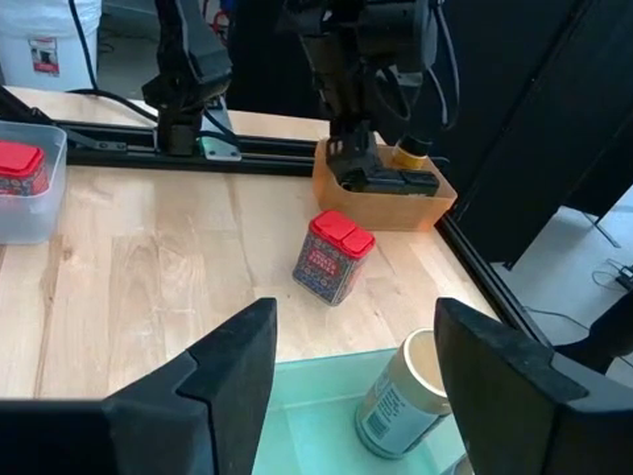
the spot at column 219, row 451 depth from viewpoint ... 6.4 cm.
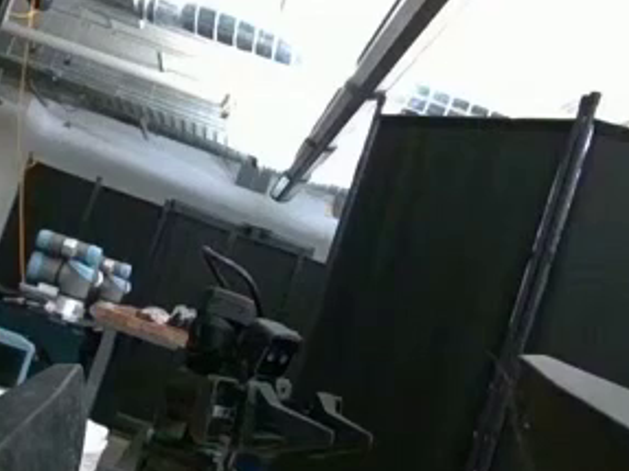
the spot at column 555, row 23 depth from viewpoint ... 318.0 cm.
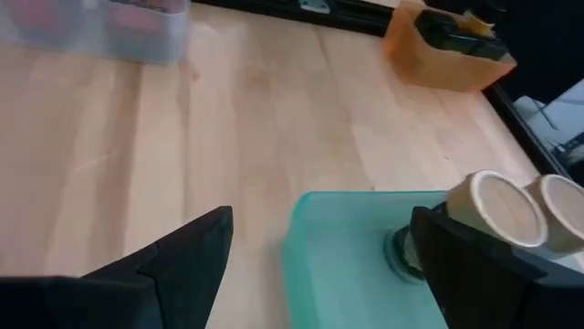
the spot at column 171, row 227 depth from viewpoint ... 23.8 cm.
